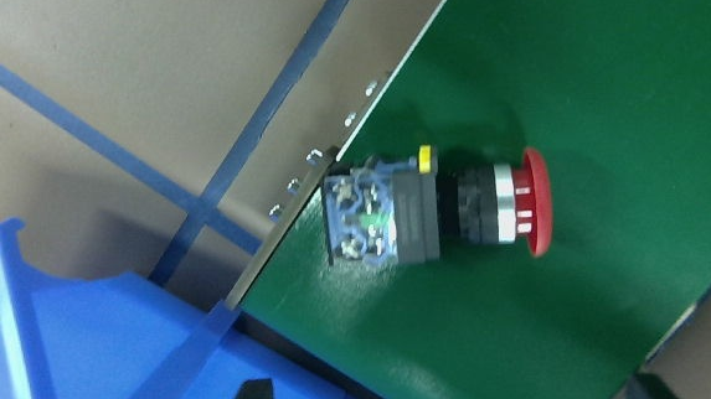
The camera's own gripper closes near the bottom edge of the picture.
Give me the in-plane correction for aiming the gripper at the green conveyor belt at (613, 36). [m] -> 0.064 m right / 0.105 m up
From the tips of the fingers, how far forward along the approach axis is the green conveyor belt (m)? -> 0.060 m
